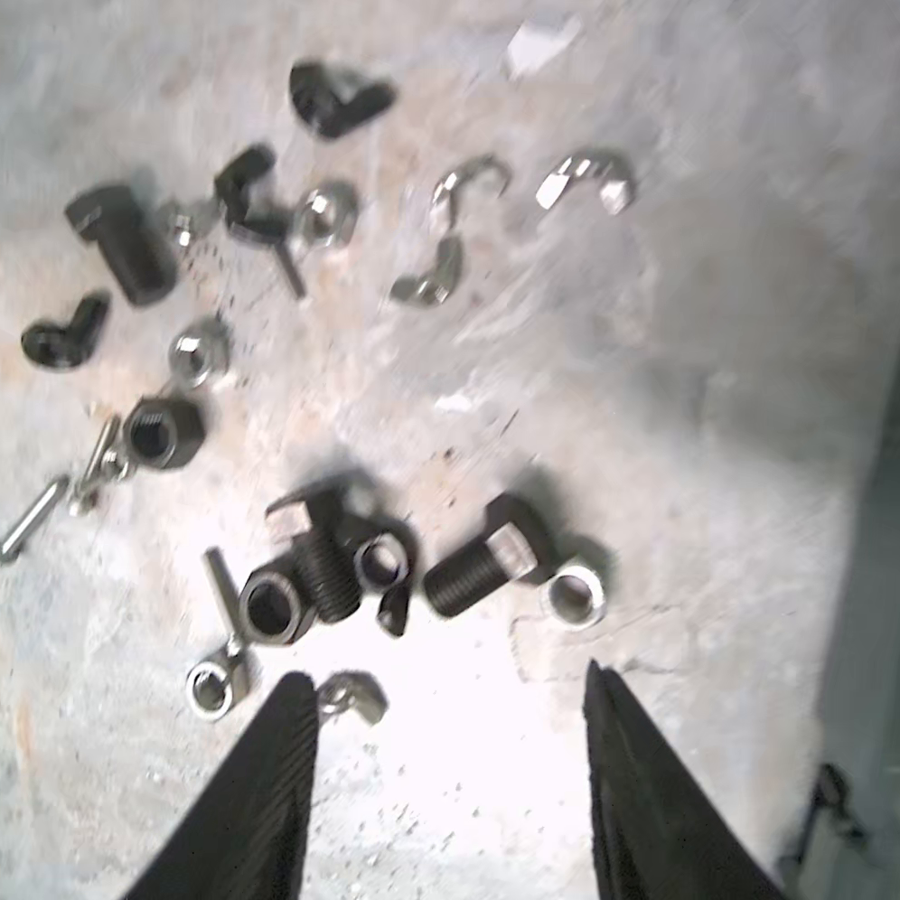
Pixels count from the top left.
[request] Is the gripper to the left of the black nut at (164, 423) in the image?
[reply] no
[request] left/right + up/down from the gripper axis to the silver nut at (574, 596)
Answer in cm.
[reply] right 4.5 cm, down 5.9 cm
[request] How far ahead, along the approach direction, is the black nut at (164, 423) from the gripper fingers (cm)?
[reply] about 12.6 cm
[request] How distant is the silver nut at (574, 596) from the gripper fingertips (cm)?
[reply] about 10.8 cm
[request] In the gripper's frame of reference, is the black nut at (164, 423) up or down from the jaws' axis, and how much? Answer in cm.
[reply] down 3.1 cm
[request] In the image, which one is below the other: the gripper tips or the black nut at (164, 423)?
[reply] the gripper tips
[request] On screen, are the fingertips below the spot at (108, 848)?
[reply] no
